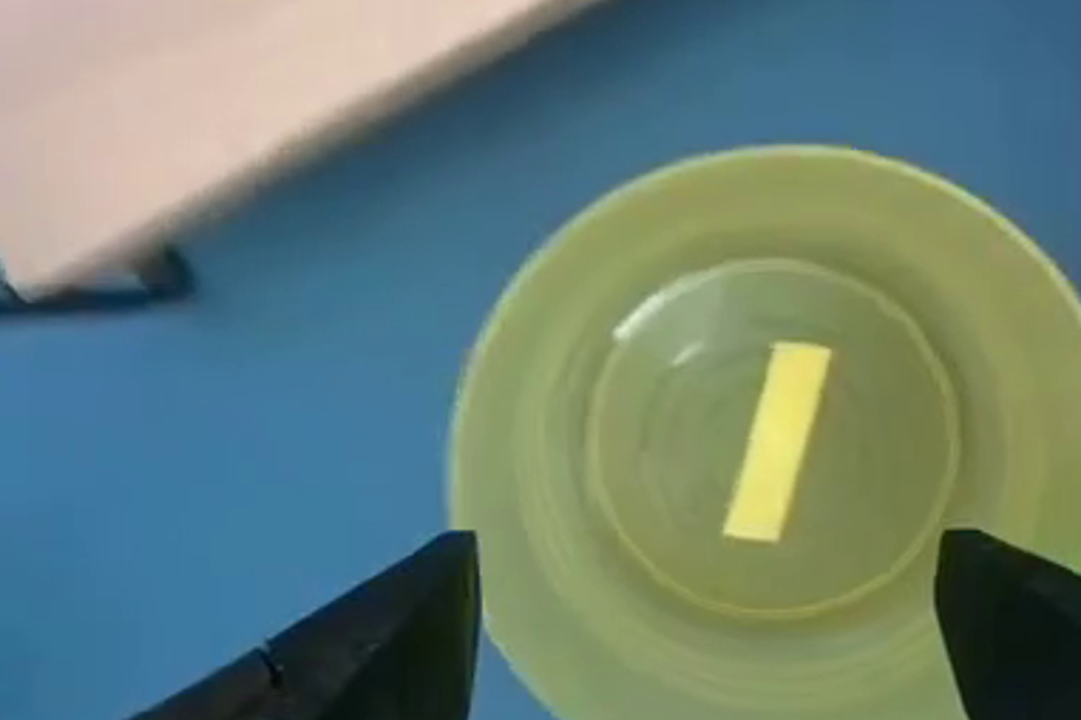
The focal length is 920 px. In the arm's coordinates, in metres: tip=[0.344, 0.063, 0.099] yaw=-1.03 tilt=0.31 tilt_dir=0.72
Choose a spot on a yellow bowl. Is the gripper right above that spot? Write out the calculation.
Yellow bowl: at (790, 463)
Spot straight below the gripper: (699, 481)
Error right in the image ≈ 0.020 m
Error up in the image ≈ 0.004 m
Image right, in the arm's axes = (cos(yaw), sin(yaw)) = (cos(-1.03), sin(-1.03)) = (0.515, -0.857)
Image up, in the arm's axes = (-sin(yaw), cos(yaw)) = (0.857, 0.515)
Move = error right × image right + error up × image up = 0.020 × (0.515, -0.857) + 0.004 × (0.857, 0.515) = (0.014, -0.015) m
New position = tip + move = (0.344, 0.063) + (0.014, -0.015) = (0.358, 0.048) m
Distance to move = √(0.014² + (-0.015)²) = 0.021 m
Lined up (within 0.02 m)? 0.021 ≥ 0.02, so no
